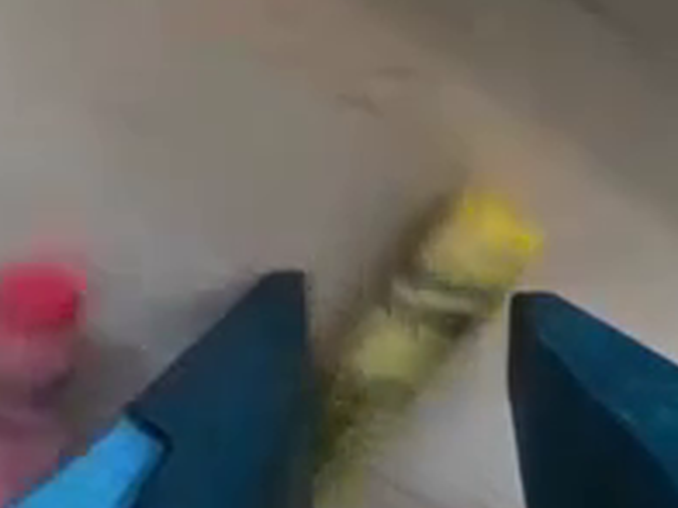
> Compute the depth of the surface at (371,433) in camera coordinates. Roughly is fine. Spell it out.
twelve centimetres
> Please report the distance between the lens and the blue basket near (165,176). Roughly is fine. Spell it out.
blue basket not found
